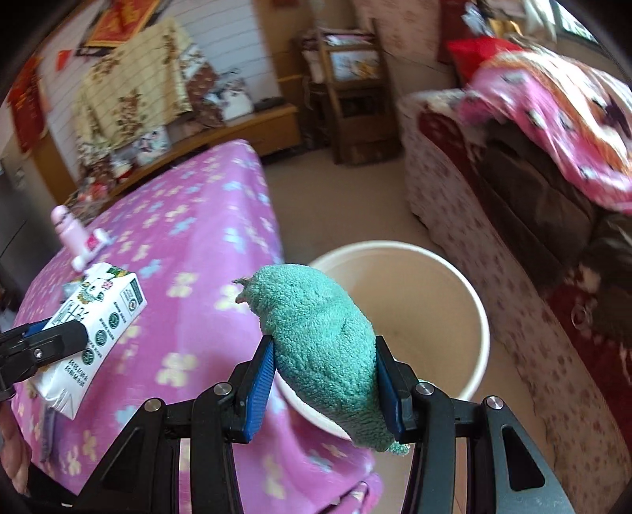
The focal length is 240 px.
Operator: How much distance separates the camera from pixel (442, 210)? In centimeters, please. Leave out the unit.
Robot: 64
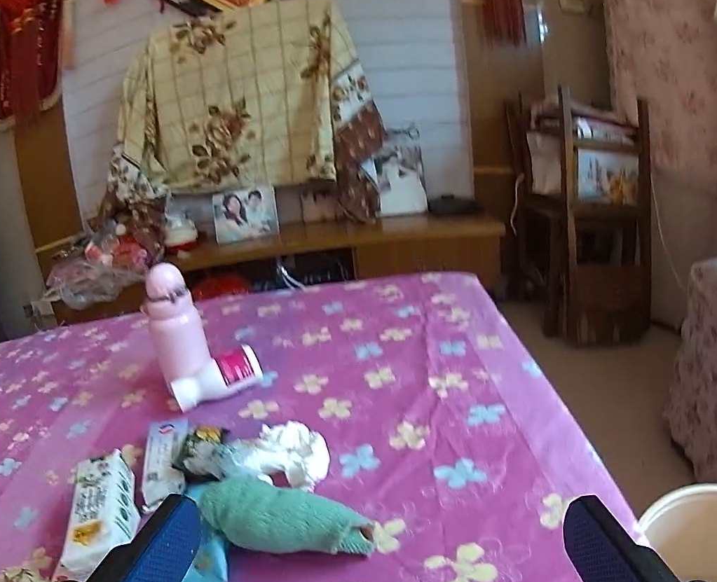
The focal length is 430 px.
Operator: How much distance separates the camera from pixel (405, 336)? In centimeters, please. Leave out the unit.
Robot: 61
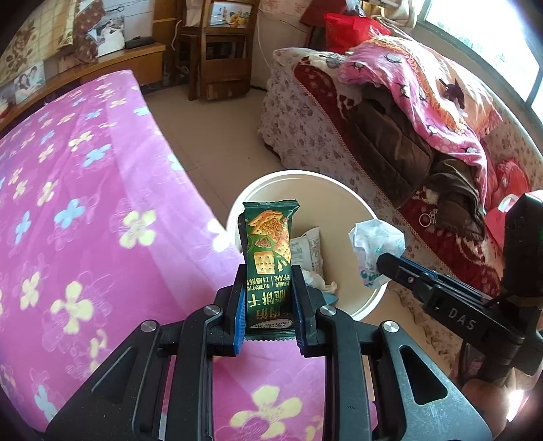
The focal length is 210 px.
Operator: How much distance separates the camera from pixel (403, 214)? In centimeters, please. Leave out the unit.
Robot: 46
